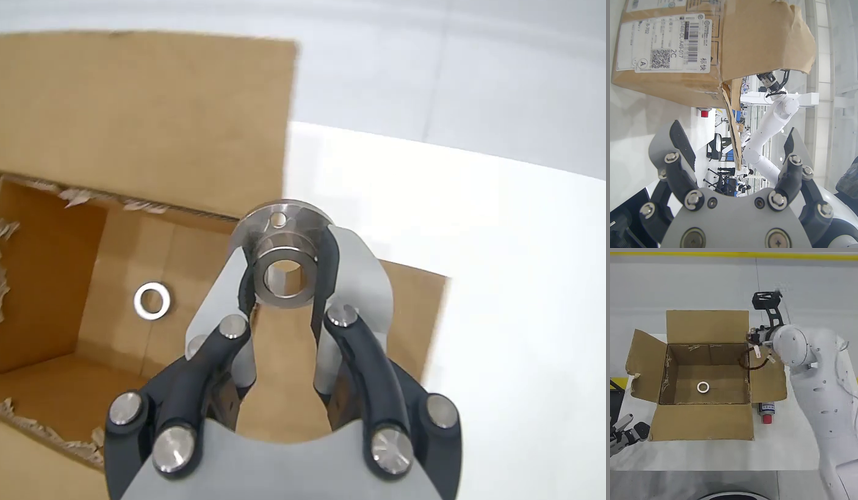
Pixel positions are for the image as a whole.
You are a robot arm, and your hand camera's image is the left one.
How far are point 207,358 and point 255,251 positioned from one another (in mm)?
53

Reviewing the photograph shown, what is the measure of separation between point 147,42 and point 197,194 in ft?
0.383

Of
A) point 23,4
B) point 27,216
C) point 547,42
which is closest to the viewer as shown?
point 27,216

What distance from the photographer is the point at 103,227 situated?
42.4cm

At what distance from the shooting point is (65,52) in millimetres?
214

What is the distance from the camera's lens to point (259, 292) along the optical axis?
0.408ft

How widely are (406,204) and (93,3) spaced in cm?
159.6

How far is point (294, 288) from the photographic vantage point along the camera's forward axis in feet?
0.421

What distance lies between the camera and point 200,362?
0.249 ft

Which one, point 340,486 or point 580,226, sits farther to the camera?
point 580,226

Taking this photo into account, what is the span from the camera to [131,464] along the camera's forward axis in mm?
62

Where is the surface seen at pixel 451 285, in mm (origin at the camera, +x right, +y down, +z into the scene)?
(177, 45, 359)

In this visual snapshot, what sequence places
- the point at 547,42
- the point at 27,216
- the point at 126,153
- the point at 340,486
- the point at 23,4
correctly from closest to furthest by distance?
the point at 340,486, the point at 126,153, the point at 27,216, the point at 547,42, the point at 23,4

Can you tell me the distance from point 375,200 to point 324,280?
29.2cm

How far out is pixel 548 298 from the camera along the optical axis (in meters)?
0.341

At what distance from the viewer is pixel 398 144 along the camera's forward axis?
0.372 metres

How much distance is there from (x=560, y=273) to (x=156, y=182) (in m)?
0.442

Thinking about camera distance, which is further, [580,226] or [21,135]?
[580,226]

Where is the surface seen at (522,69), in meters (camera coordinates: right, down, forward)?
(0.720, -0.585, 0.905)

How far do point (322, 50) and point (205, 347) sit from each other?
1162 millimetres

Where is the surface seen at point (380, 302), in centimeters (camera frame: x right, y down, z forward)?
(2.4, 1.7, 9.5)

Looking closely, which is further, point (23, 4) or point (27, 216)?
point (23, 4)

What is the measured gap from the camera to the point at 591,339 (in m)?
0.332
